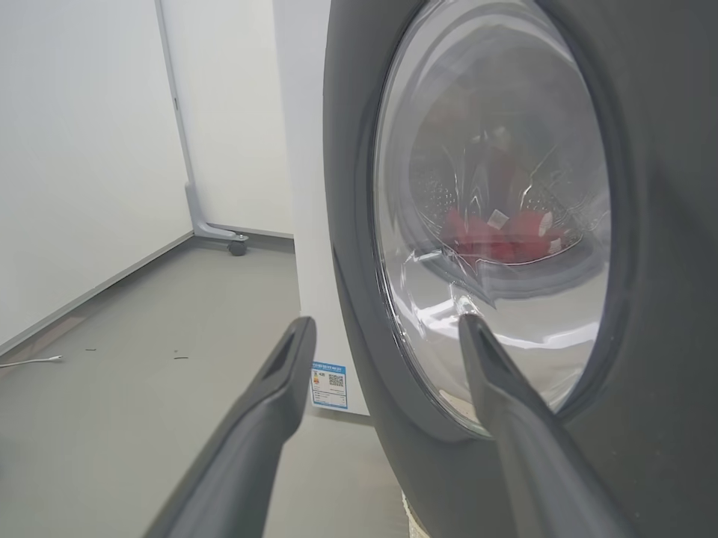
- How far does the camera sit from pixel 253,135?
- The camera is 113.0 centimetres from pixel 253,135.
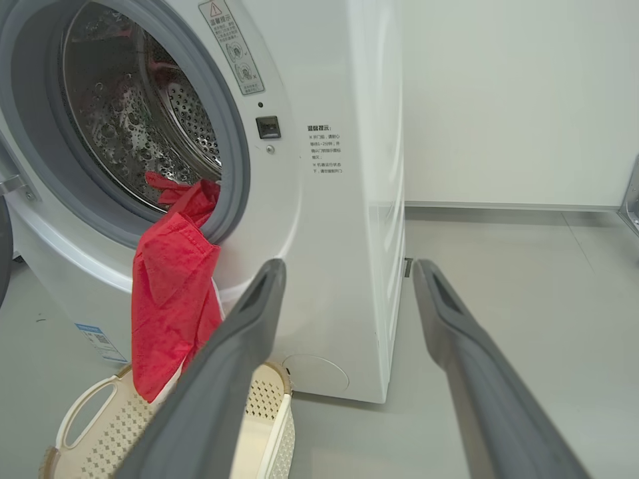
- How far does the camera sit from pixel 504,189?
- The camera is 87.5 centimetres from pixel 504,189.
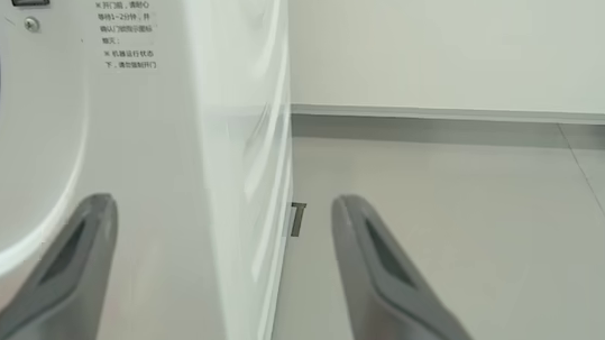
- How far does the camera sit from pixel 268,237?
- The camera is 60.6 centimetres from pixel 268,237.
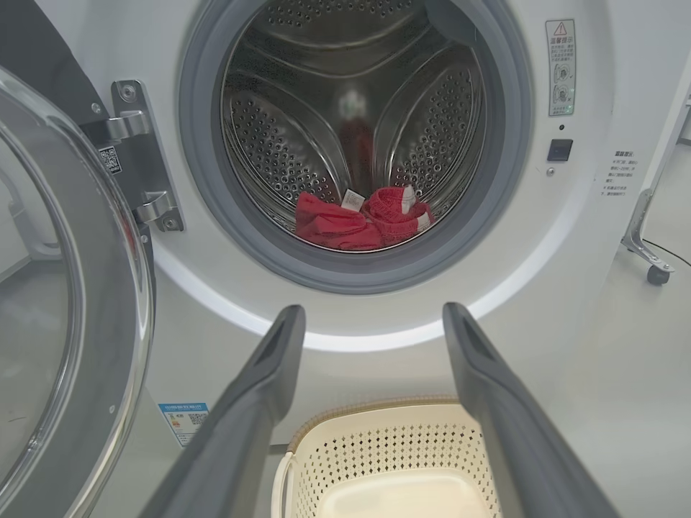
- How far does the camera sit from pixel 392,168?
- The camera is 66.6 centimetres from pixel 392,168.
